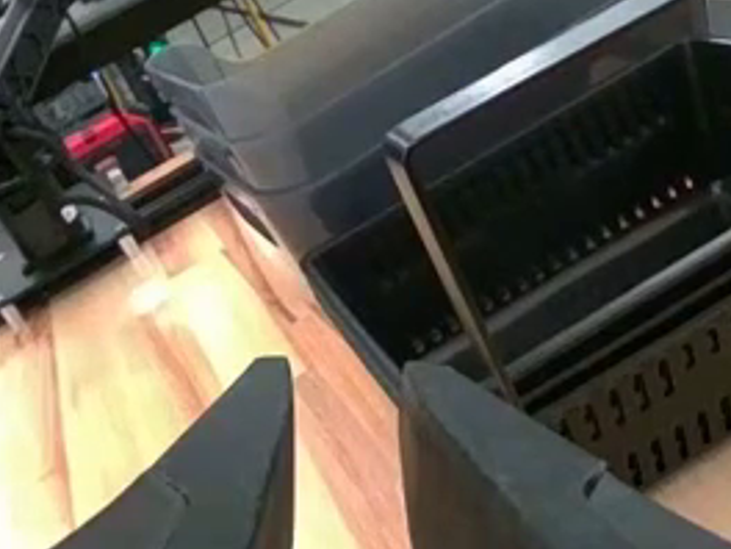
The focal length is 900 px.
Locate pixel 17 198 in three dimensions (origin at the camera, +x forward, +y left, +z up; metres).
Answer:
(0.664, 0.267, 0.058)

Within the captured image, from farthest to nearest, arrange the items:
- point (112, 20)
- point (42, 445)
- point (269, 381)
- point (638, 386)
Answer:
1. point (112, 20)
2. point (42, 445)
3. point (638, 386)
4. point (269, 381)

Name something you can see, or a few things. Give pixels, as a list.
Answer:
- black mesh basket (693, 231)

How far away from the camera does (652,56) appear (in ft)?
1.200

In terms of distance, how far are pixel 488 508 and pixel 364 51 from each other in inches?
10.33

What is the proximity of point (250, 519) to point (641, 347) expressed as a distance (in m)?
0.200

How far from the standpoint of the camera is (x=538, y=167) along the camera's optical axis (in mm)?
372

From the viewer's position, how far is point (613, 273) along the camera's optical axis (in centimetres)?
37.5

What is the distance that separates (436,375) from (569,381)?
0.152 metres

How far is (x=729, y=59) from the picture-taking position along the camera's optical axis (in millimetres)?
350

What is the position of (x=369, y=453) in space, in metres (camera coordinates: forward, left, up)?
(0.378, -0.001, -0.073)

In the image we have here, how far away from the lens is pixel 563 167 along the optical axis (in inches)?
14.76

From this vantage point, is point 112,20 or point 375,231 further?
point 112,20

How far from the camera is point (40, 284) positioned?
0.670 meters

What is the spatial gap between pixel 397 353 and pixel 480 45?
123mm

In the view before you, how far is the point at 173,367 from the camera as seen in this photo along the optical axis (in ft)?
1.666

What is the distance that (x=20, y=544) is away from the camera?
1.369ft

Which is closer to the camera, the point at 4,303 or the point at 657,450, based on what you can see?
the point at 657,450
